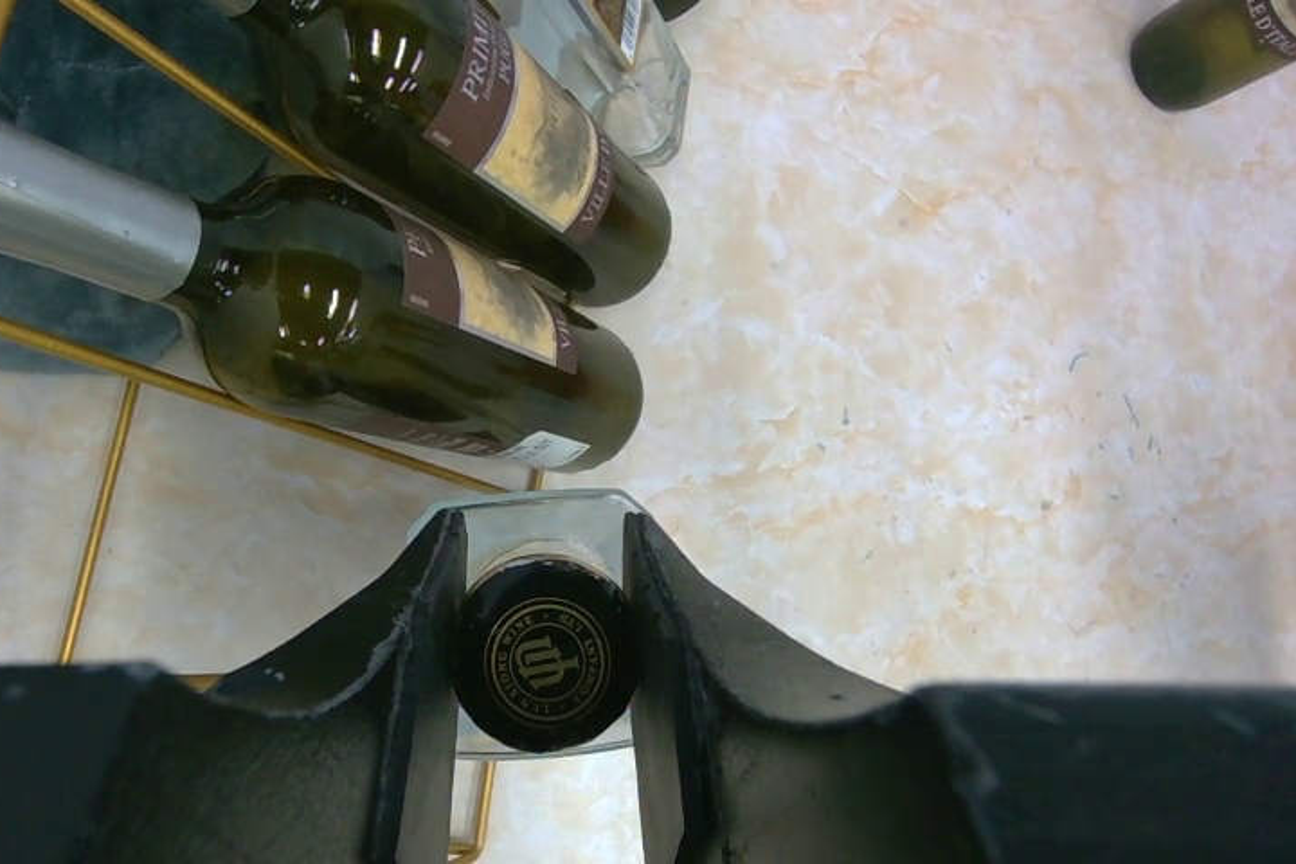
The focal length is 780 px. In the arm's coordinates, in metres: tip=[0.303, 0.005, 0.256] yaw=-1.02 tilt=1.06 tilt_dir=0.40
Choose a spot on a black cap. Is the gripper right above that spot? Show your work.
Black cap: at (546, 652)
Spot straight below the gripper: (547, 532)
Gap right in the picture ~ -0.008 m
Gap up in the picture ~ -0.019 m
Picture right, in the arm's axes = (cos(yaw), sin(yaw)) = (cos(-1.02), sin(-1.02)) = (0.523, -0.852)
Picture up, in the arm's axes = (-sin(yaw), cos(yaw)) = (0.852, 0.523)
Move = gap right * picture right + gap up * picture up = -0.008 * (0.523, -0.852) + (-0.019) * (0.852, 0.523) = (-0.020, -0.003) m
Goal = tip + move = (0.303, 0.005) + (-0.020, -0.003) = (0.283, 0.002) m
Distance to move = sqrt((-0.020)**2 + (-0.003)**2) = 0.02022 m
Lined up (within 0.02 m)? 0.02022 >= 0.02, so no
